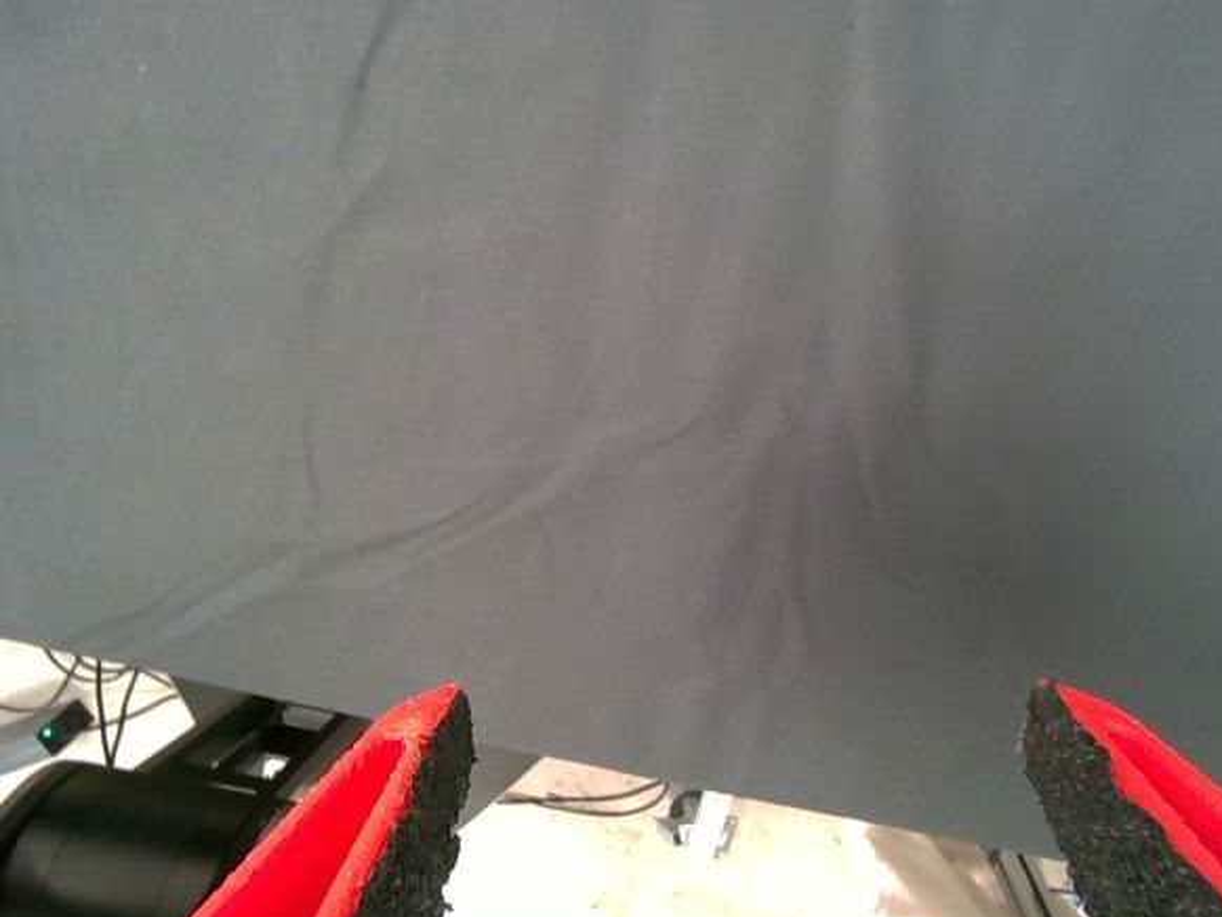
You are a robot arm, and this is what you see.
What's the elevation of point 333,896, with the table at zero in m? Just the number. 0.195
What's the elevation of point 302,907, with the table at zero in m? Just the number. 0.195
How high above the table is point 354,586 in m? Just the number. 0.000
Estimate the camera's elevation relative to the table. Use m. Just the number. 0.244
